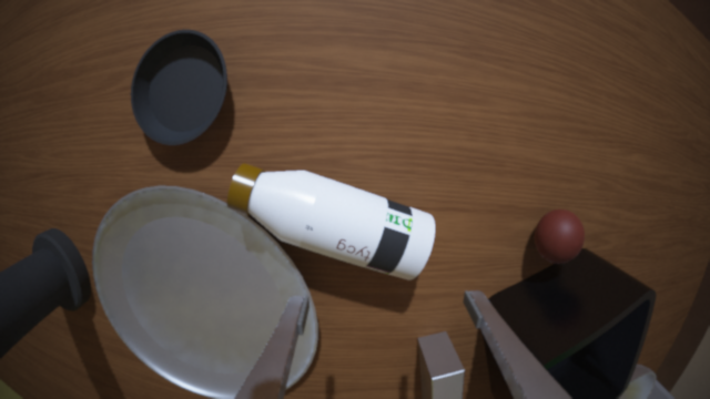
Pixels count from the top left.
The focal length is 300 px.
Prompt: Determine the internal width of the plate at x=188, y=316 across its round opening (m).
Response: 0.212m

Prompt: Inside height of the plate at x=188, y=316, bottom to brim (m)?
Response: 0.014m

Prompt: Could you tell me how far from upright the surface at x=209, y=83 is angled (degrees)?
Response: 90 degrees

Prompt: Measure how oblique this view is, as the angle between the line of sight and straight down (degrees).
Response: 14 degrees

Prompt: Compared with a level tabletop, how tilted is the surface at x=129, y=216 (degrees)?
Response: 24 degrees

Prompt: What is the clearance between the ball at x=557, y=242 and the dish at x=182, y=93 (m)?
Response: 0.239m

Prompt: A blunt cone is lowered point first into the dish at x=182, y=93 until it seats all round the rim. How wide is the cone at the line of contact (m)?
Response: 0.075m

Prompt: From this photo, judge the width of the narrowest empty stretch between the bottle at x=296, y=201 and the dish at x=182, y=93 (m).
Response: 0.035m

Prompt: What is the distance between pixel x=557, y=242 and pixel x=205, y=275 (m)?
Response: 0.267m

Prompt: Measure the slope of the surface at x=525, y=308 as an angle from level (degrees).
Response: 90 degrees

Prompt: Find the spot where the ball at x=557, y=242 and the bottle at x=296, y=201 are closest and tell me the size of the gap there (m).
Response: 0.093m

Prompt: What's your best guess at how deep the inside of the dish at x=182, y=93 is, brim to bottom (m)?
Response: 0.013m

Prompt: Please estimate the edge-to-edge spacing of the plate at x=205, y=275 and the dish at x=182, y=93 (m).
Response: 0.028m

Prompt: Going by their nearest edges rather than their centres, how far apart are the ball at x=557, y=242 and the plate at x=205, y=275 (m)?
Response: 0.174m

